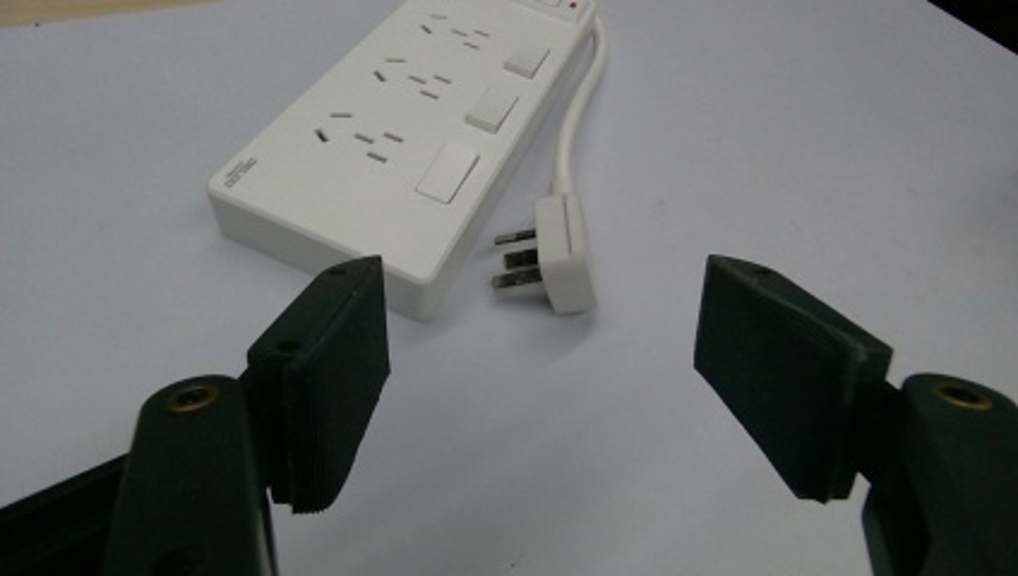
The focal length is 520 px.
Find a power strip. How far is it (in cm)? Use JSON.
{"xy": [373, 174], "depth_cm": 19.0}
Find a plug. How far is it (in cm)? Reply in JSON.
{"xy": [553, 265], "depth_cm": 17.2}
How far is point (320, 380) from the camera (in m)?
0.074
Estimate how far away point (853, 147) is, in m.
0.288
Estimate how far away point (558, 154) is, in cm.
21.8
